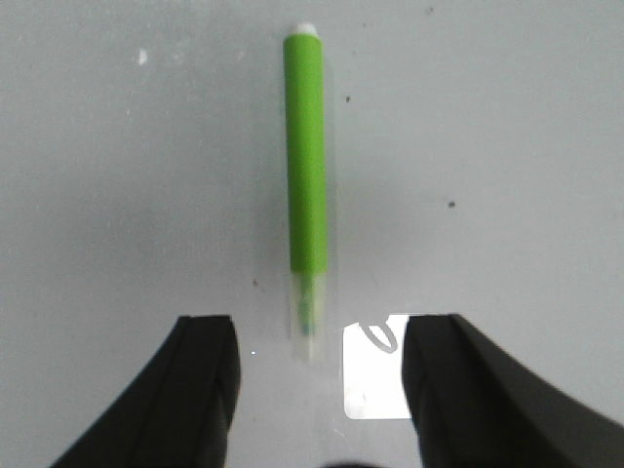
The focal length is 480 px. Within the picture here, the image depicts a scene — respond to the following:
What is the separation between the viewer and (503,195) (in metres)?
0.21

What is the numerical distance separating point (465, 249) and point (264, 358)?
0.10 meters

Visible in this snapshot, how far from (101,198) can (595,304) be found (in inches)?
8.73

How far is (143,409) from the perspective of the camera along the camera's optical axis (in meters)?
0.08

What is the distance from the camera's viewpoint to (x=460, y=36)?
0.21 metres

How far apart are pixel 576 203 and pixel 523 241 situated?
29 mm

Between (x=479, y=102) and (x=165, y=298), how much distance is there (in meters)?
0.16

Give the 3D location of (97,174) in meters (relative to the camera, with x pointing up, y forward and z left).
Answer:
(0.021, 0.209, 0.091)

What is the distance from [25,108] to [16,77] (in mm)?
14

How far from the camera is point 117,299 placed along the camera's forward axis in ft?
0.69

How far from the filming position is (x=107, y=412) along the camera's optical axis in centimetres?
8.0

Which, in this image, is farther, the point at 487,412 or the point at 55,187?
the point at 55,187

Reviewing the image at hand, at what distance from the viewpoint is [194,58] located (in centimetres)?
20.9

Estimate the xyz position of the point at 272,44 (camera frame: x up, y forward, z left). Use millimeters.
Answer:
(78, 210, 16)

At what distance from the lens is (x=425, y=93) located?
21.2 centimetres

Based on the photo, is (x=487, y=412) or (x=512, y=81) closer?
(x=487, y=412)

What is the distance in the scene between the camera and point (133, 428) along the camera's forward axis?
7.6 cm

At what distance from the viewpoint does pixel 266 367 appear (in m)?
0.21

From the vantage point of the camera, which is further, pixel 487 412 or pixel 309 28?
pixel 309 28

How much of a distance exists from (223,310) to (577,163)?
169 millimetres

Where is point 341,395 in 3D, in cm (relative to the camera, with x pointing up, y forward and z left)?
(-7.6, 21.3, -1.4)
